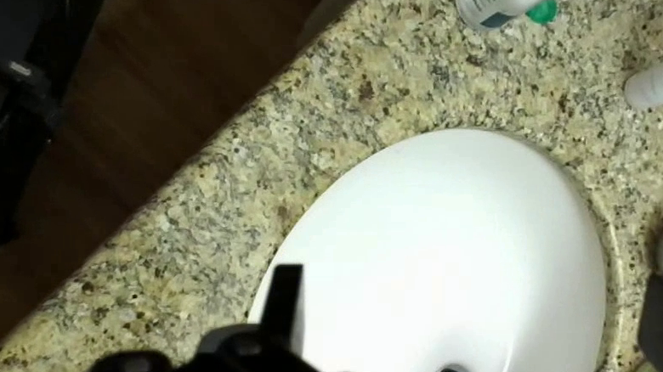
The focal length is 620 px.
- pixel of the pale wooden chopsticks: can't see any pale wooden chopsticks
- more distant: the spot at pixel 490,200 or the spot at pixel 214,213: spot at pixel 490,200
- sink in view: yes
